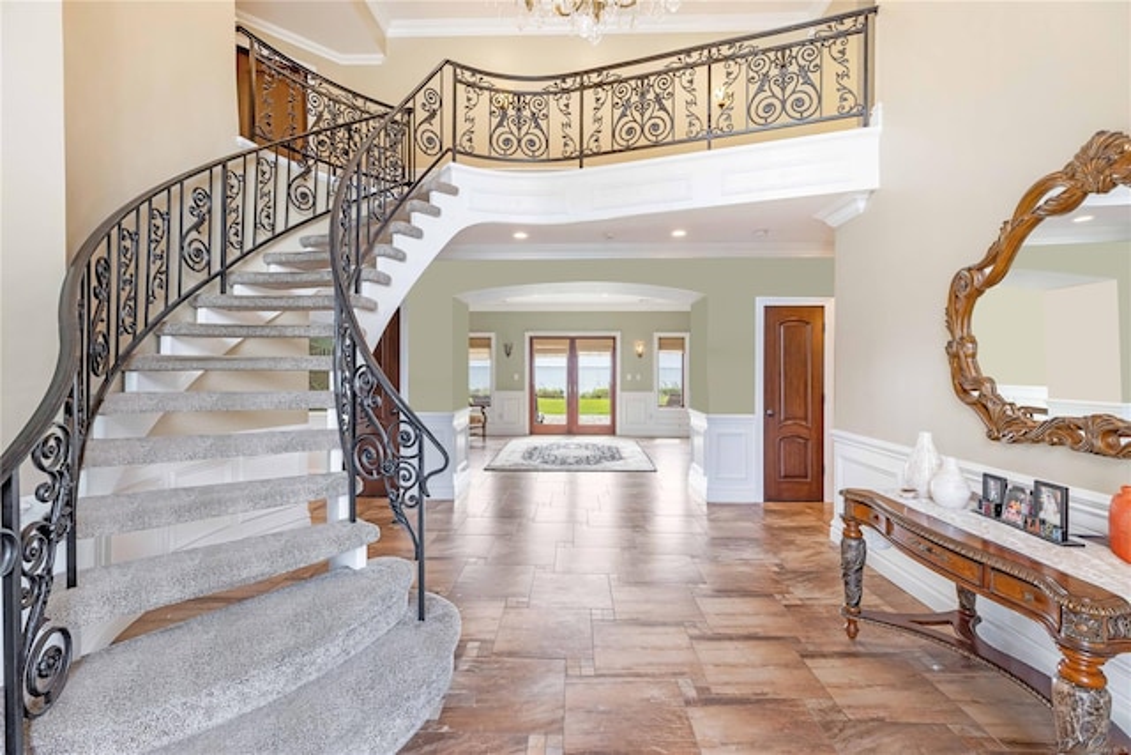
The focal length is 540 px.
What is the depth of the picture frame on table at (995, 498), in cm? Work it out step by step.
Edge pixels: (996, 474), (988, 516)
Actual span ≈ 19.8 cm
Apparent span = sqrt((996 - 988)^2 + (516 - 474)^2) = 43 px
Depth = focal length * actual span / apparent span = 540 * 19.8 / 43 = 248.7 cm
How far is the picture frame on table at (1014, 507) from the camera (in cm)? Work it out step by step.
Edge pixels: (1021, 486), (1012, 526)
Actual span ≈ 18.2 cm
Apparent span = sqrt((1021 - 1012)^2 + (526 - 486)^2) = 41 px
Depth = focal length * actual span / apparent span = 540 * 18.2 / 41 = 239.7 cm
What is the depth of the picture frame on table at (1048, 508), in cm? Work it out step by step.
Edge pixels: (1050, 482), (1049, 541)
Actual span ≈ 24.0 cm
Apparent span = sqrt((1050 - 1049)^2 + (541 - 482)^2) = 59 px
Depth = focal length * actual span / apparent span = 540 * 24.0 / 59 = 219.7 cm
